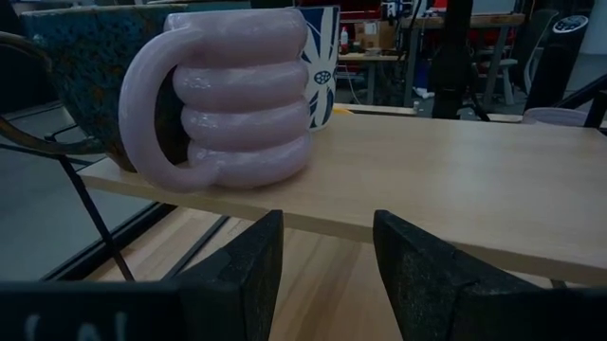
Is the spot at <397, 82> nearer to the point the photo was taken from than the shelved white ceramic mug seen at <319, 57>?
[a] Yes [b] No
[b] No
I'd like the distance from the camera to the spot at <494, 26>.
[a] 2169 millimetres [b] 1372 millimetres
[a] 2169 millimetres
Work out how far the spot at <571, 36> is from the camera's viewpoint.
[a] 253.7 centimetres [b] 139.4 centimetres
[b] 139.4 centimetres
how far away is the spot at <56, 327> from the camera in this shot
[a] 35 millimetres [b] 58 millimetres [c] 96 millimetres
[a] 35 millimetres
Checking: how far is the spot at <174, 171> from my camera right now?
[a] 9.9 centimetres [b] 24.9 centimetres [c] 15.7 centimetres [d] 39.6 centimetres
[c] 15.7 centimetres
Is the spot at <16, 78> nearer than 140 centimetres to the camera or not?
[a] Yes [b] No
[b] No
